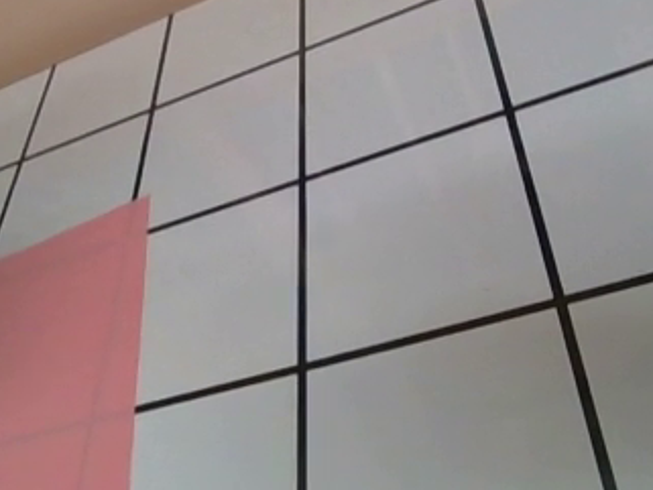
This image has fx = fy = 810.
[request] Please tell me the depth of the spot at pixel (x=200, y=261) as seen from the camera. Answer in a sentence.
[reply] It's roughly 37.7 cm from the lens.
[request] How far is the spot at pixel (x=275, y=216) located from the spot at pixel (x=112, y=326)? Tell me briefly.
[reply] Close to 9.1 cm.
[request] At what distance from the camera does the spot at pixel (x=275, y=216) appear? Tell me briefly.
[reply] Looks like 37.3 cm.
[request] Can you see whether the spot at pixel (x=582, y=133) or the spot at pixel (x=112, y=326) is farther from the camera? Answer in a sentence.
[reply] It's the spot at pixel (x=112, y=326).
